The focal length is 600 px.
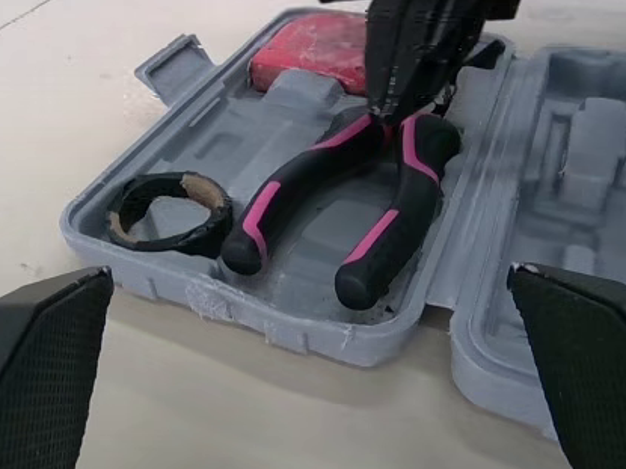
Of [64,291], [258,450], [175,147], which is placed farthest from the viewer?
[175,147]

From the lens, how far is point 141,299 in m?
0.195

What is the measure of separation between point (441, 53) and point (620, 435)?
0.127 meters

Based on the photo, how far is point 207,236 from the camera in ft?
0.615

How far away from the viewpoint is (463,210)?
7.73 inches

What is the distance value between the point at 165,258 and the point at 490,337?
9.7 cm

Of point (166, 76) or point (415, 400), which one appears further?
point (166, 76)

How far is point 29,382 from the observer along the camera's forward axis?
0.216ft

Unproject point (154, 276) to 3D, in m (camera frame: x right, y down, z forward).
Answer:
(-0.048, 0.013, 0.173)

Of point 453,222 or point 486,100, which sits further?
point 486,100

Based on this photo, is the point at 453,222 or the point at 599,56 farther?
the point at 599,56

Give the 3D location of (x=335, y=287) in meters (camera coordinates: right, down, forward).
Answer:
(0.006, 0.015, 0.170)

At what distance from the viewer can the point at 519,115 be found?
0.238 m

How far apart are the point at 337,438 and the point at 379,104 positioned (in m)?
0.095

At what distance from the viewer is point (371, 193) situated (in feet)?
0.719

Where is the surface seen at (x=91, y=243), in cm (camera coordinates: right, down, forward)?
(-6.9, 0.3, 17.8)

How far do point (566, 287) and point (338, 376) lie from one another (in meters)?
0.096

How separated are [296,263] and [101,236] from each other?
6.8cm

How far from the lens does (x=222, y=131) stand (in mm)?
255

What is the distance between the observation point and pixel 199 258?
0.583ft

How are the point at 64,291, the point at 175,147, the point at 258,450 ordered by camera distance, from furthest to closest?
the point at 175,147, the point at 258,450, the point at 64,291

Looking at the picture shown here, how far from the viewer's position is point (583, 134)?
9.19 inches

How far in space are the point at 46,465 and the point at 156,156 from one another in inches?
6.58
